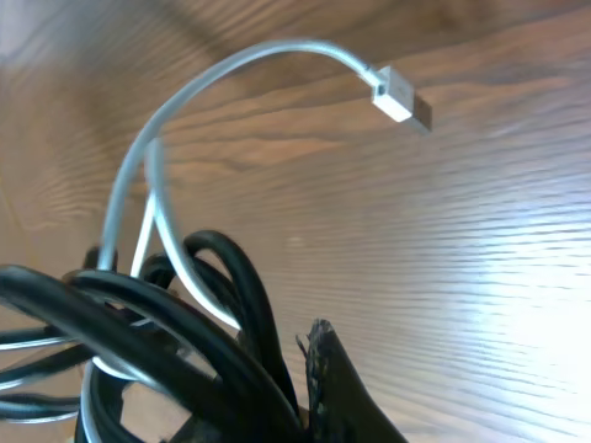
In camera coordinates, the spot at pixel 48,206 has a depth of 63.2 cm.
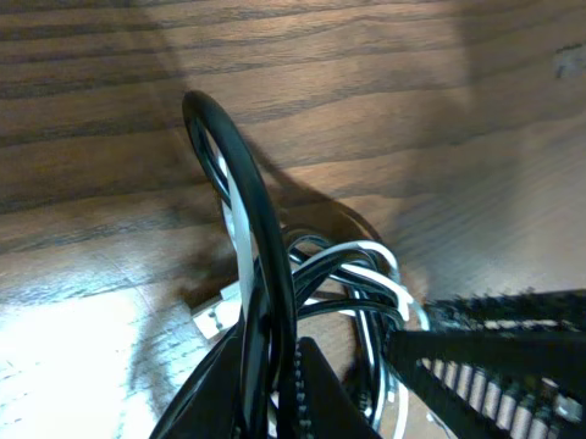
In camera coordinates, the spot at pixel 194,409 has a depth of 6.1 cm.
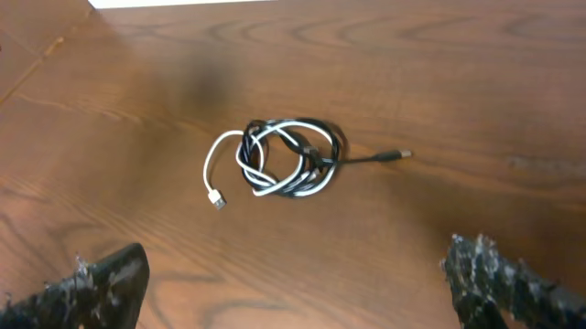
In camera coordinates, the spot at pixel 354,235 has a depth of 32.7 cm.
